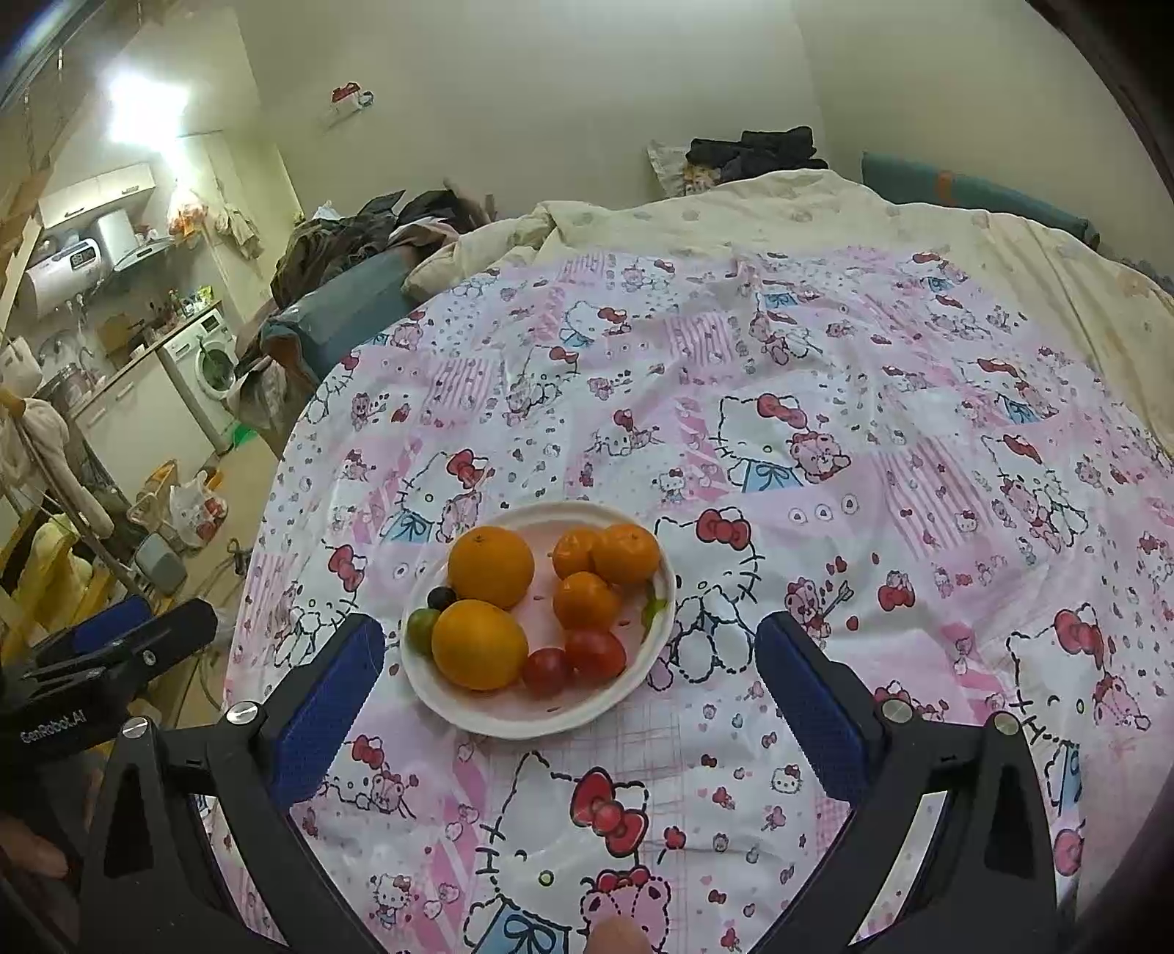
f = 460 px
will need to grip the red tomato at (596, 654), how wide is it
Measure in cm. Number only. 4
